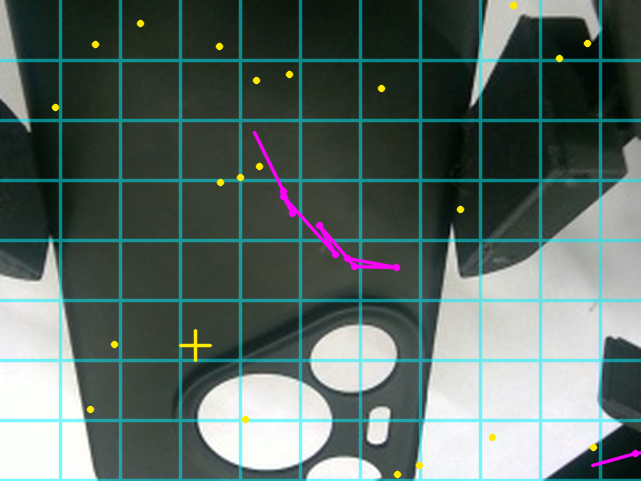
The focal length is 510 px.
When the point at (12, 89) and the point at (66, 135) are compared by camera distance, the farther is the point at (12, 89).
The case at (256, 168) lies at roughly 86 mm from the camera.
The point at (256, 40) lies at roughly 78 mm from the camera.
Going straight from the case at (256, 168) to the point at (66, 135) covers 33 mm.
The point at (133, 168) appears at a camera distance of 84 mm.
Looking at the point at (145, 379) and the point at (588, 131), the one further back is the point at (145, 379).
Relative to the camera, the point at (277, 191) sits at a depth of 87 mm.
